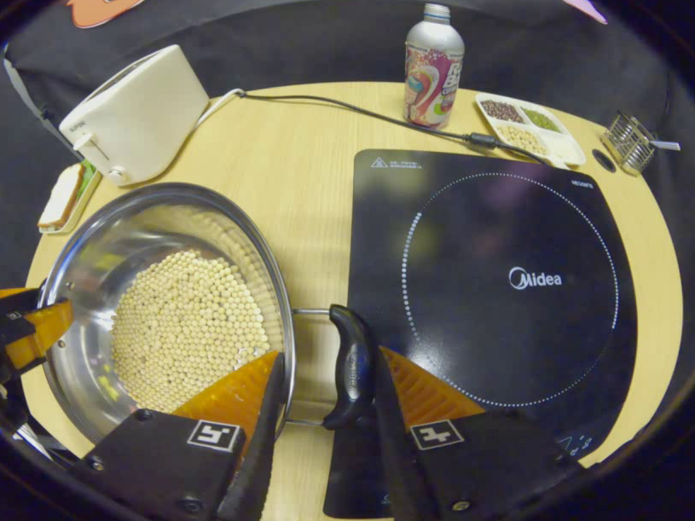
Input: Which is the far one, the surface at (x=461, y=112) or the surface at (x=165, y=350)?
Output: It's the surface at (x=461, y=112).
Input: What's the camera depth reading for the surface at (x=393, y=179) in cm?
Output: The camera is 21.4 cm from the surface at (x=393, y=179).
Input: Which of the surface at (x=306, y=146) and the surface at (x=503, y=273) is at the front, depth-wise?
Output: the surface at (x=503, y=273)
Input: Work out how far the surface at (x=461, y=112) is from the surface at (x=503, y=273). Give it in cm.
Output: Straight line: 30.0 cm.
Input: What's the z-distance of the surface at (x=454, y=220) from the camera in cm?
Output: The depth is 19.3 cm.
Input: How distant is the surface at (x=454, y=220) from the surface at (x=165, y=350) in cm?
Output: Around 26.2 cm, point to point.
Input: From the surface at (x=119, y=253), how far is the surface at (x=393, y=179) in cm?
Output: Roughly 25.6 cm.
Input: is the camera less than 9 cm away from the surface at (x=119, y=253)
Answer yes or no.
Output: No.
